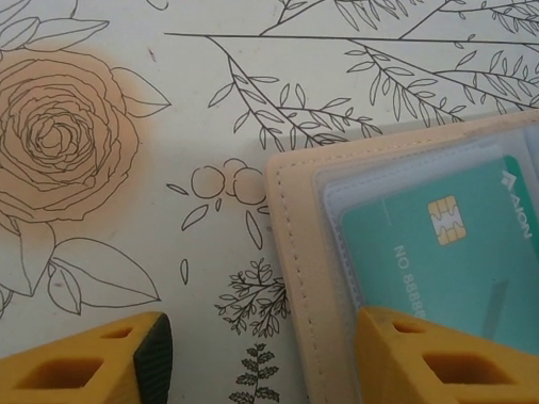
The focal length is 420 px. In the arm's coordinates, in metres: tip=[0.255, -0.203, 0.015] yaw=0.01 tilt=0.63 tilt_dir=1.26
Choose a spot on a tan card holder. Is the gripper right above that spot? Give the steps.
Tan card holder: pixel (298, 238)
Going straight down, the gripper lands at: (254, 323)
Error right in the picture ≈ 0.010 m
Error up in the picture ≈ 0.021 m
Picture right, in the arm's axes = (cos(yaw), sin(yaw)) = (cos(0.01), sin(0.01)) = (1.000, 0.010)
Picture up, in the arm's axes = (-sin(yaw), cos(yaw)) = (-0.010, 1.000)
Move = error right · picture right + error up · picture up = 0.010 · (1.000, 0.010) + 0.021 · (-0.010, 1.000) = (0.010, 0.021) m
Target = tip + move = (0.255, -0.203) + (0.010, 0.021) = (0.265, -0.182) m
Distance to move = √(0.010² + 0.021²) = 0.023 m
Lined up (within 0.02 m)? 0.023 ≥ 0.02, so no
